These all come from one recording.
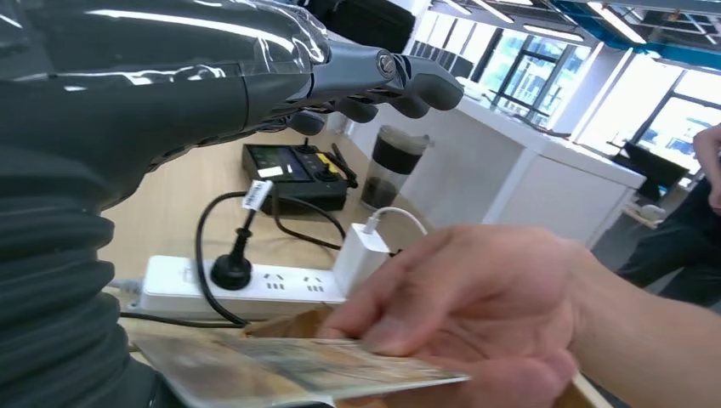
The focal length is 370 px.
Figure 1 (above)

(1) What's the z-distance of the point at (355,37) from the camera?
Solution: 897 millimetres.
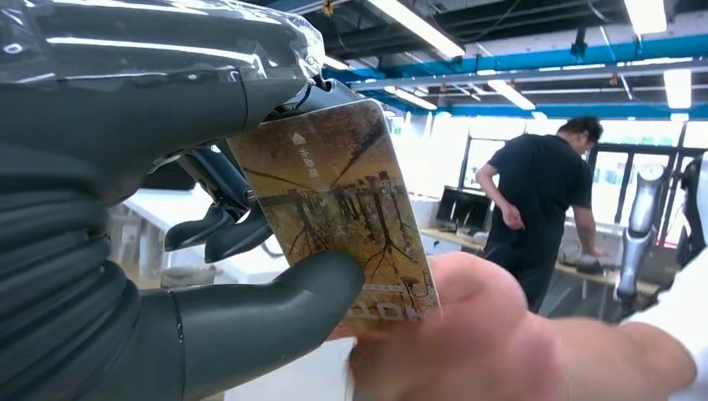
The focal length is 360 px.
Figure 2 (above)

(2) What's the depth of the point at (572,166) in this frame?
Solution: 1867 millimetres.
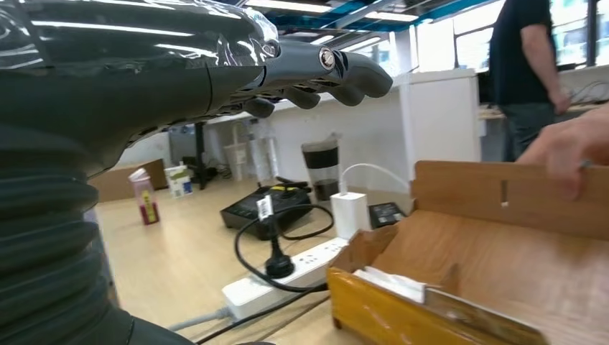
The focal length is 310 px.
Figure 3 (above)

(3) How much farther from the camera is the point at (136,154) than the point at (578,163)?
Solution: 1221 millimetres.
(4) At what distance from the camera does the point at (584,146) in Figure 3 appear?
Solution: 248 millimetres.
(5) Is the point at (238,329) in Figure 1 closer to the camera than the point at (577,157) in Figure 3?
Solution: No.
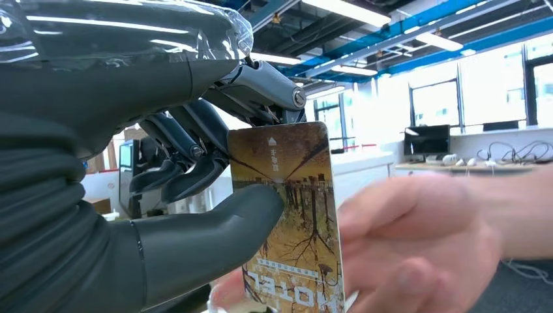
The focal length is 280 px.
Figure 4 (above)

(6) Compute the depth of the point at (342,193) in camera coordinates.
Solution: 383 millimetres.
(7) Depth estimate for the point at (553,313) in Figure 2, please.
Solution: 2362 millimetres.
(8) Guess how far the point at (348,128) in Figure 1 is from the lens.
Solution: 1090 millimetres.
